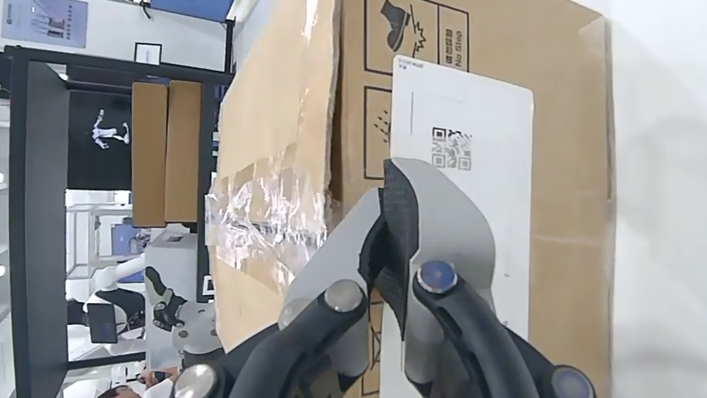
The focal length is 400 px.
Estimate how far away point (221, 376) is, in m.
0.07
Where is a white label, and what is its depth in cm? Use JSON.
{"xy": [458, 121], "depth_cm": 16.6}
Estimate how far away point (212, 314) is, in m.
0.50
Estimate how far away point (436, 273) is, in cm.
8.3
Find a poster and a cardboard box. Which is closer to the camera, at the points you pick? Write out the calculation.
Poster: at (33, 16), depth ~ 275.7 cm
Cardboard box: at (148, 96), depth ~ 76.0 cm
Comparison: 76.0 < 275.7
Closer: cardboard box
